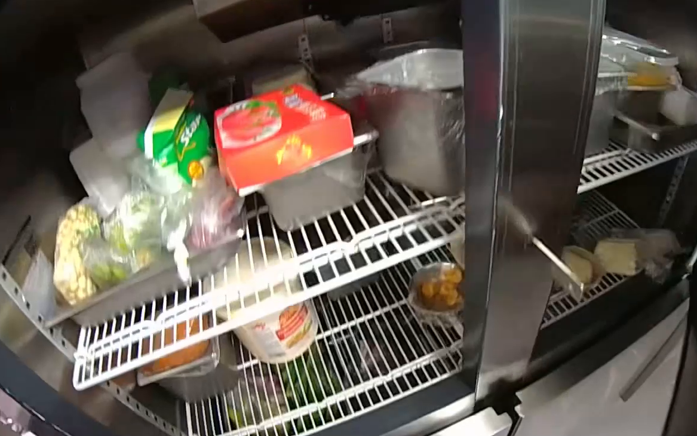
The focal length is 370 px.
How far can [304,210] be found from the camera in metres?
0.44

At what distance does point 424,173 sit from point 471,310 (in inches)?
6.96

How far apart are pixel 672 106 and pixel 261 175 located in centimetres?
69.6

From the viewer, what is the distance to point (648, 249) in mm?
588

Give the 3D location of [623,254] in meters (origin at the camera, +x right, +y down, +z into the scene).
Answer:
(0.557, 0.062, 0.597)

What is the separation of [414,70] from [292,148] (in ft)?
0.81

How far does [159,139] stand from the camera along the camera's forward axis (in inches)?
16.22

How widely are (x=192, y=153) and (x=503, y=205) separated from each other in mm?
404

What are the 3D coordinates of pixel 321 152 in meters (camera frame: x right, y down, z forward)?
(-0.027, -0.063, 0.352)

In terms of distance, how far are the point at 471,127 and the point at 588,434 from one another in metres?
1.38

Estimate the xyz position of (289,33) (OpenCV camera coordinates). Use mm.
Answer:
(-150, -412, 749)

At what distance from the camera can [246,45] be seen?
2.405 ft

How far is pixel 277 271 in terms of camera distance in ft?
1.33

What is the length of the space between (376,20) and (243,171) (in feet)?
1.99

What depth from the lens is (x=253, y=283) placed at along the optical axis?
0.40 metres

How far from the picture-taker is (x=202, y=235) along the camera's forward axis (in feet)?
1.11

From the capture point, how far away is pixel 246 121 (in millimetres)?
412

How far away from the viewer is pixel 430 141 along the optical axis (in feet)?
1.26
